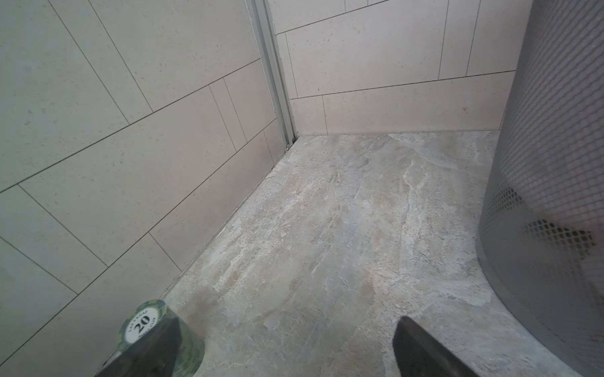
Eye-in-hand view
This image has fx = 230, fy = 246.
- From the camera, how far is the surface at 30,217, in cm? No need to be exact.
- Around 20 centimeters.
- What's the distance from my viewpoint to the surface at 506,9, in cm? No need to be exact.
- Looks like 34 centimeters.
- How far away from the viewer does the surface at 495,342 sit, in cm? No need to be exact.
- I'd estimate 17 centimeters.
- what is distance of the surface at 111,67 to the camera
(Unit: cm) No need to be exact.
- It's 25 centimeters away.
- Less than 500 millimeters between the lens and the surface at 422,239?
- Yep
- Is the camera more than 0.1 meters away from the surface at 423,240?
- Yep
